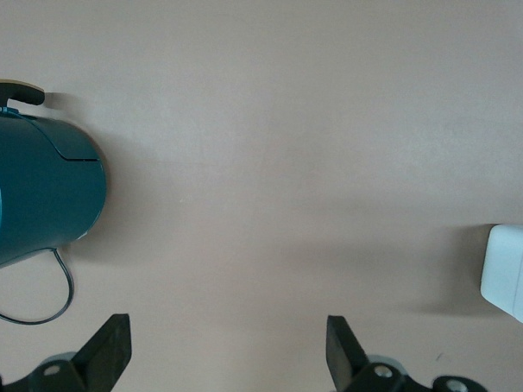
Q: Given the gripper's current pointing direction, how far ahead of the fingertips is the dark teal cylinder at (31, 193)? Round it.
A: About 0.25 meters.
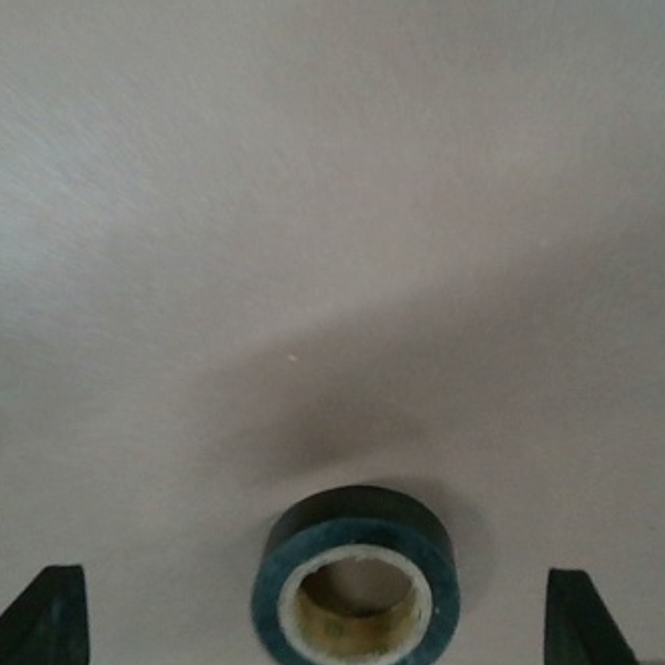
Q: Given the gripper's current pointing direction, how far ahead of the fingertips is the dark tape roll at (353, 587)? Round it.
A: About 0.05 meters.
